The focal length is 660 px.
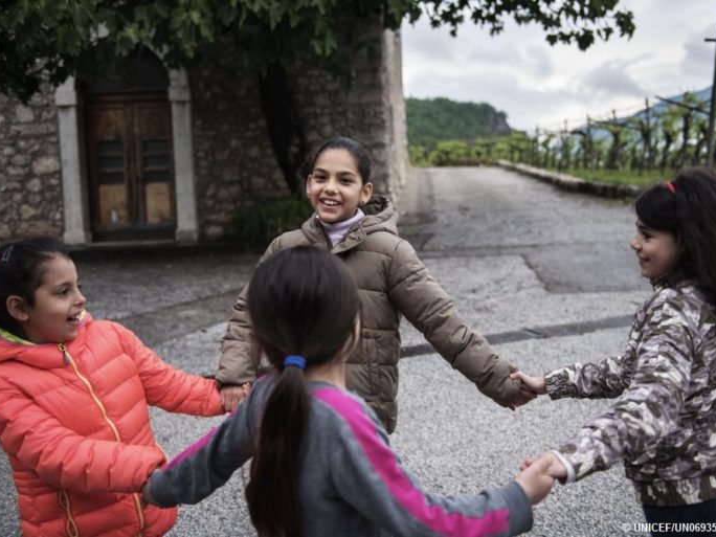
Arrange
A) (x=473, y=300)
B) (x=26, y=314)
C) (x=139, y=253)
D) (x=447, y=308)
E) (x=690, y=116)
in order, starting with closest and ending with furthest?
(x=26, y=314)
(x=447, y=308)
(x=473, y=300)
(x=139, y=253)
(x=690, y=116)

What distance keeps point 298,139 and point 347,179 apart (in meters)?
7.24

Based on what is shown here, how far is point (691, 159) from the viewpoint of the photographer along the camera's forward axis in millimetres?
14080

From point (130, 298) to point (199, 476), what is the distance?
5.97 metres

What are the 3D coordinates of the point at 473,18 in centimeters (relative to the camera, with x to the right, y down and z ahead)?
(152, -328, 864)

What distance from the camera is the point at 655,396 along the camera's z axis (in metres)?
1.53

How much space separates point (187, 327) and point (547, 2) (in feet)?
19.9

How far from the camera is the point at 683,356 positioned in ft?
5.24

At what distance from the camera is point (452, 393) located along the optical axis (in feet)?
13.5

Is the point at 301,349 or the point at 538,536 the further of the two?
the point at 538,536

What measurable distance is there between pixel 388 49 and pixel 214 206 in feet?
15.5

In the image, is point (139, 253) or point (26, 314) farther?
point (139, 253)

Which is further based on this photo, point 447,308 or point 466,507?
point 447,308

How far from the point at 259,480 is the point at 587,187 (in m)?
13.5

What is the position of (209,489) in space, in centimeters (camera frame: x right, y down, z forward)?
(-34, 50, 151)

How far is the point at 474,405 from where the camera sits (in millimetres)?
3896

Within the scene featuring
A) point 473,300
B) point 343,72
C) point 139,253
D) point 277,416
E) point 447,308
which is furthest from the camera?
point 139,253

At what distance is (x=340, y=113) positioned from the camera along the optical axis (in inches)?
390

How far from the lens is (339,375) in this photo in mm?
1393

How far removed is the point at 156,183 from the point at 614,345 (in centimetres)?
807

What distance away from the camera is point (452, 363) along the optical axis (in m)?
2.22

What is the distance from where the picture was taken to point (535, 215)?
1114 cm

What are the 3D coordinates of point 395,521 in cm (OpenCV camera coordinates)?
(7, 49, 127)
